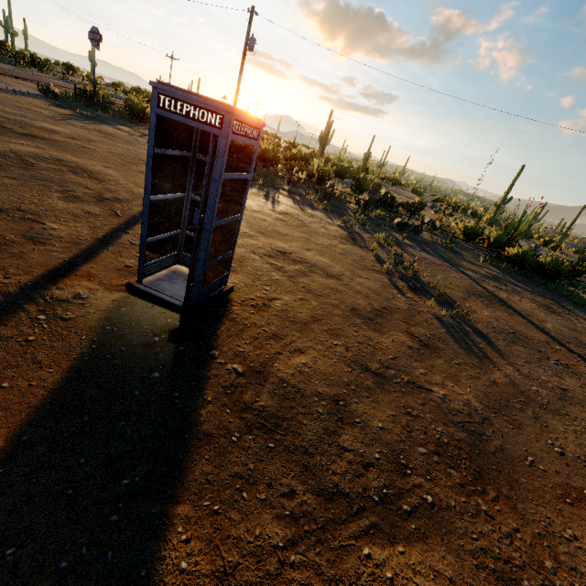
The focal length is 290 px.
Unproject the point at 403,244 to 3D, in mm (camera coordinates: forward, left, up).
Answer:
(13844, -5213, 2271)

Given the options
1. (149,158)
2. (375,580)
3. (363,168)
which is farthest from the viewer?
(363,168)

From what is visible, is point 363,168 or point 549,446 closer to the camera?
point 549,446

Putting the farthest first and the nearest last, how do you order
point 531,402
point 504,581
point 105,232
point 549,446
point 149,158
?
point 105,232 > point 531,402 > point 549,446 > point 149,158 > point 504,581

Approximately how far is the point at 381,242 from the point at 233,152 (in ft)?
34.5

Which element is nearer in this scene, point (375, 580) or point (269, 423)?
point (375, 580)

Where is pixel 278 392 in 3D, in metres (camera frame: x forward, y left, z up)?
(3.47, 0.17, -1.18)

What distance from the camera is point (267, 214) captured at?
11.0 m

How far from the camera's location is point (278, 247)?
317 inches

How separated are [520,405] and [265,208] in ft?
32.3

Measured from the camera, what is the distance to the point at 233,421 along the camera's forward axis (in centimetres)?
297

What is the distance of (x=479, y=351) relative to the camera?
629 cm

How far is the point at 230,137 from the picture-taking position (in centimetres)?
330

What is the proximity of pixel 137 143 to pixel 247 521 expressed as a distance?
17.5 metres

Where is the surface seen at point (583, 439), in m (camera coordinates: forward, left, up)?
(4.56, -4.52, -2.27)

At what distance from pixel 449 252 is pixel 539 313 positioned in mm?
6299

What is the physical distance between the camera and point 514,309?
10.2 metres

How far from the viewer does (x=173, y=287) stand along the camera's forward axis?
445 centimetres

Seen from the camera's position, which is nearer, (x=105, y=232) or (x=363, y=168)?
(x=105, y=232)

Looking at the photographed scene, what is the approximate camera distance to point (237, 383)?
3420mm

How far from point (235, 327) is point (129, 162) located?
33.2 feet

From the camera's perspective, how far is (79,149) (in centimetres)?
1032

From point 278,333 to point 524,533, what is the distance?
346 cm
